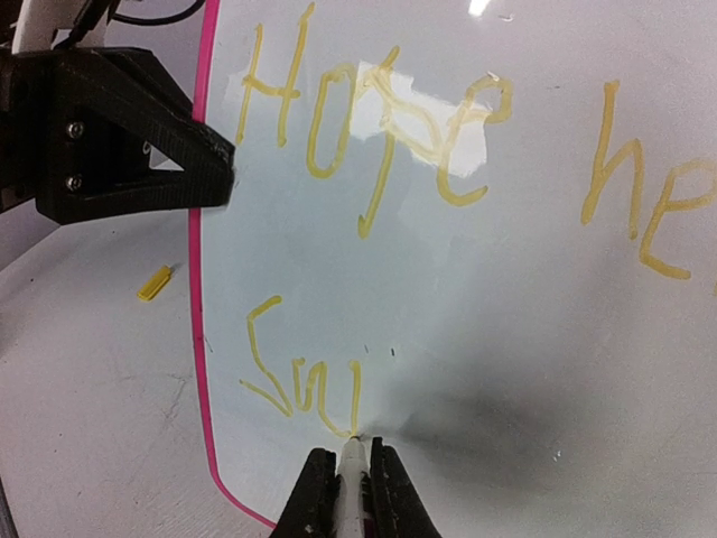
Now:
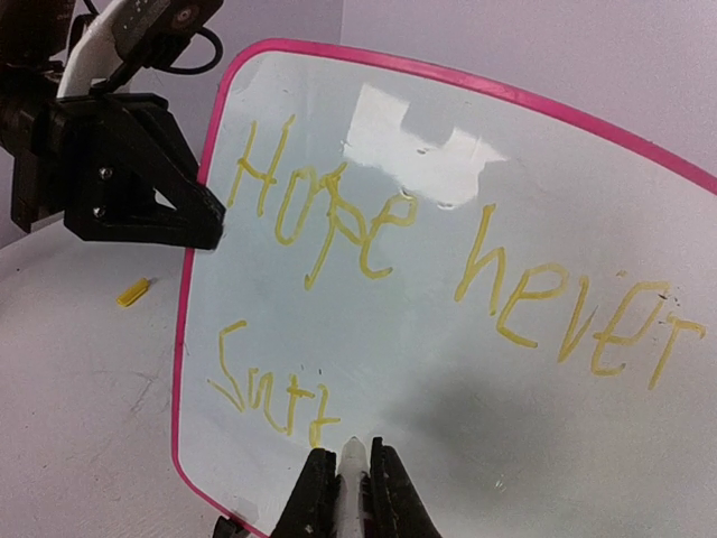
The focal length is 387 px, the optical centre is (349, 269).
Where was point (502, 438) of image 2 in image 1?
[644, 410]
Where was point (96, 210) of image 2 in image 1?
[69, 181]
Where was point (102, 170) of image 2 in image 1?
[69, 127]
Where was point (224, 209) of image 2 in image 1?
[232, 146]
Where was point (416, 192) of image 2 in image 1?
[507, 72]
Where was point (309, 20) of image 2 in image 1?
out of view
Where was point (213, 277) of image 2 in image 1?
[231, 242]
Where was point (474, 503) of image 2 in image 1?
[602, 495]
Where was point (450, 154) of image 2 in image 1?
[545, 16]
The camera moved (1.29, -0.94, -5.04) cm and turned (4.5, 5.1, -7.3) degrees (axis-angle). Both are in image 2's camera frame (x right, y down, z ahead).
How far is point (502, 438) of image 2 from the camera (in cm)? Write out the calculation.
Same point in image 1: (644, 410)
Lens distortion: too large to triangulate
Depth by eye ≈ 14.6 cm
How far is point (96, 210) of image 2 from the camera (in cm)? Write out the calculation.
Same point in image 1: (69, 181)
Lens distortion: too large to triangulate
Depth by eye ≈ 16.2 cm
